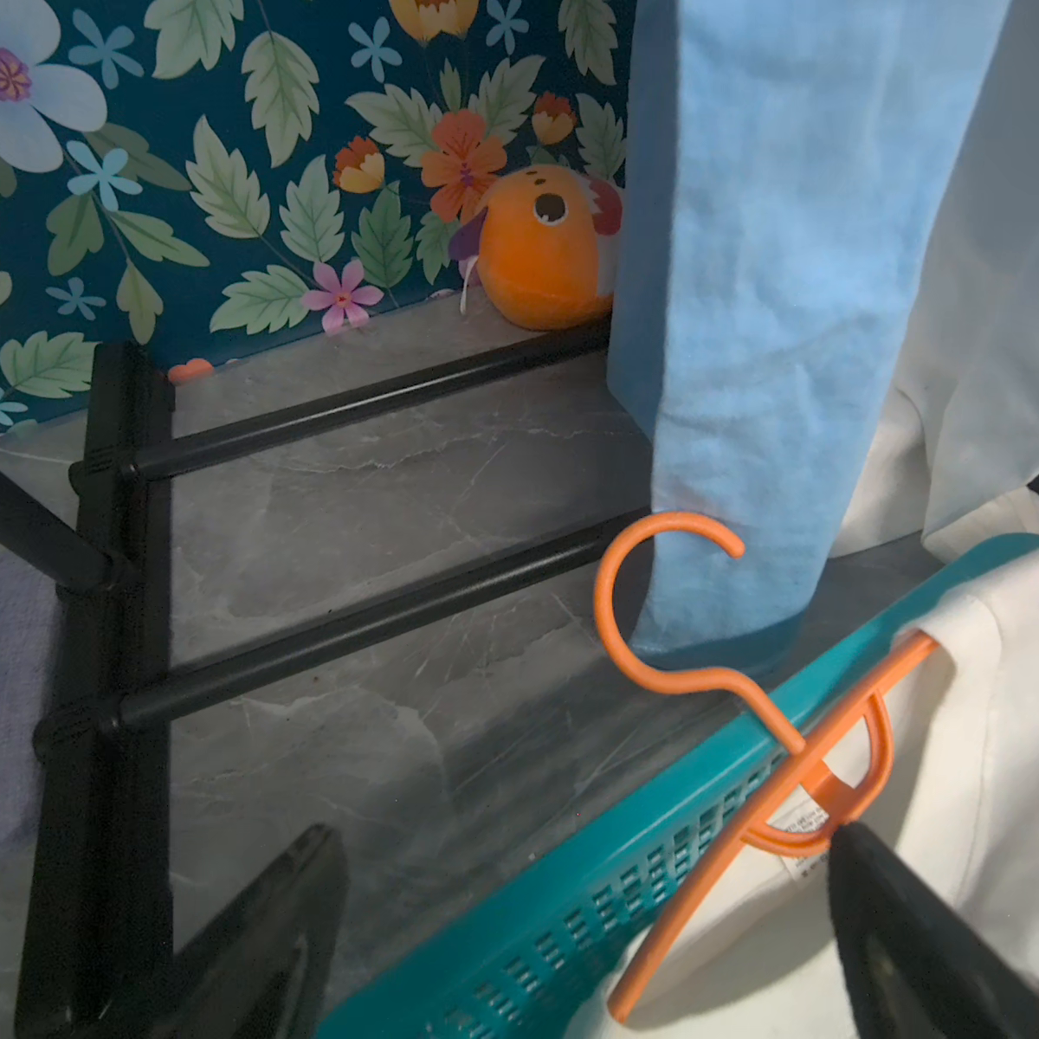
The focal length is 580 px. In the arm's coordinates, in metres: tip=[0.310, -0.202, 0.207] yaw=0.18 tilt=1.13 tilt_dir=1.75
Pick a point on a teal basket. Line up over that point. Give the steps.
Teal basket: at (602, 863)
Where the gripper would land: (597, 923)
Error right in the picture ≈ 0.001 m
Error up in the picture ≈ 0.012 m
Picture right, in the arm's axes = (cos(yaw), sin(yaw)) = (cos(0.18), sin(0.18)) = (0.984, 0.179)
Picture up, in the arm's axes = (-sin(yaw), cos(yaw)) = (-0.179, 0.984)
Move = error right × picture right + error up × picture up = 0.001 × (0.984, 0.179) + 0.012 × (-0.179, 0.984) = (-0.001, 0.012) m
New position = tip + move = (0.310, -0.202) + (-0.001, 0.012) = (0.309, -0.190) m
Distance to move = √((-0.001)² + 0.012²) = 0.012 m
Lined up before the move (within 0.02 m)? 0.012 < 0.02, so yes
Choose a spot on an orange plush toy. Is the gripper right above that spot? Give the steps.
Orange plush toy: at (547, 242)
Where the gripper would land: (597, 923)
Error right in the picture ≈ -0.031 m
Error up in the picture ≈ 0.358 m
Picture right, in the arm's axes = (cos(yaw), sin(yaw)) = (cos(0.18), sin(0.18)) = (0.984, 0.179)
Picture up, in the arm's axes = (-sin(yaw), cos(yaw)) = (-0.179, 0.984)
Move = error right × picture right + error up × picture up = -0.031 × (0.984, 0.179) + 0.358 × (-0.179, 0.984) = (-0.095, 0.347) m
New position = tip + move = (0.310, -0.202) + (-0.095, 0.347) = (0.215, 0.145) m
Distance to move = √((-0.095)² + 0.347²) = 0.360 m
Lined up (within 0.02 m)? 0.360 ≥ 0.02, so no
